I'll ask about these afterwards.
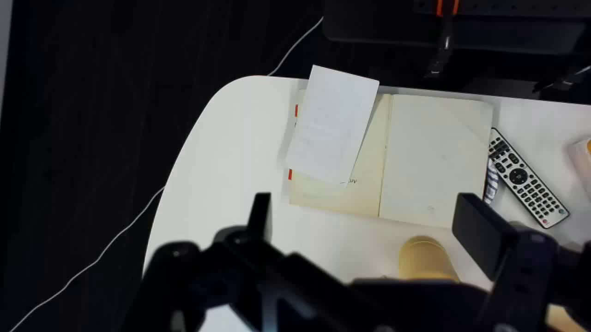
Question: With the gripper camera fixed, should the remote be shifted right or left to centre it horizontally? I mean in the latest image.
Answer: Left

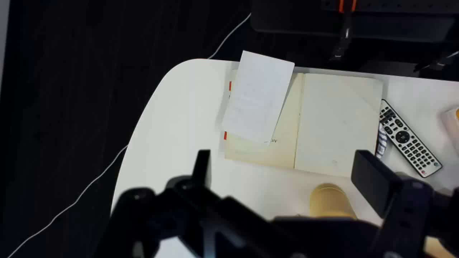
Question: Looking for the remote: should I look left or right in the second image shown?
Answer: Right

